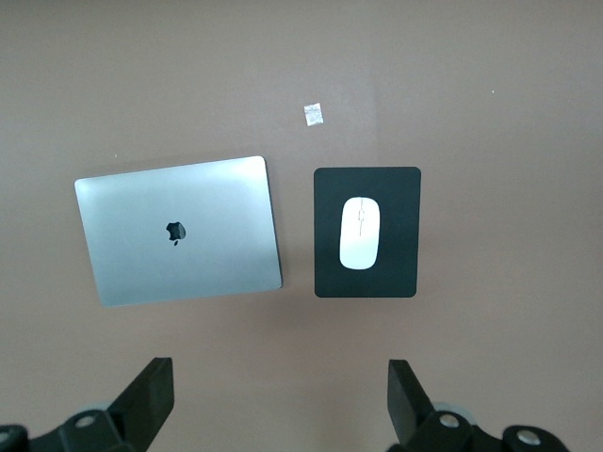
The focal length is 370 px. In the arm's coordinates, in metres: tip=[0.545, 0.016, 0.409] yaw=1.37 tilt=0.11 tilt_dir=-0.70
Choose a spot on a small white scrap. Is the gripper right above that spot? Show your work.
Small white scrap: pixel (314, 113)
Spot straight below the gripper: (312, 220)
Gap right in the picture ≈ 0.005 m
Gap up in the picture ≈ 0.161 m
Picture right, in the arm's axes = (cos(yaw), sin(yaw)) = (cos(1.37), sin(1.37)) = (0.199, 0.980)
Picture up, in the arm's axes = (-sin(yaw), cos(yaw)) = (-0.980, 0.199)
Move = gap right * picture right + gap up * picture up = 0.005 * (0.199, 0.980) + 0.161 * (-0.980, 0.199) = (-0.157, 0.037) m
Target = tip + move = (0.545, 0.016) + (-0.157, 0.037) = (0.388, 0.053) m
Distance to move = sqrt((-0.157)^2 + 0.037^2) = 0.161 m
Lined up (within 0.02 m)? 0.161 >= 0.02, so no
